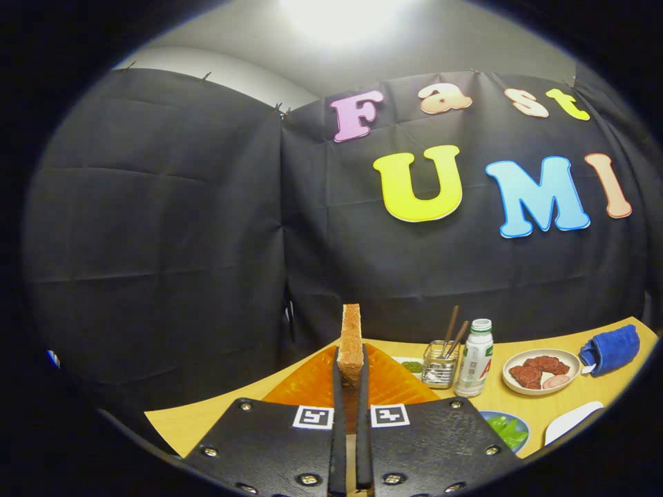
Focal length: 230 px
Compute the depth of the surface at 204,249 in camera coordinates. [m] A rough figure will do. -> 0.73 m.
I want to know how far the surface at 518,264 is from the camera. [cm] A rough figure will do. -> 53 cm.
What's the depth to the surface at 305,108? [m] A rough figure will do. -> 1.06 m.
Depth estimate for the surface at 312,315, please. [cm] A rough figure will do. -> 97 cm.
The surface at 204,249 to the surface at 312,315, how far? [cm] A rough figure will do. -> 56 cm.
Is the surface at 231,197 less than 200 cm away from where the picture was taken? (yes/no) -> Yes.
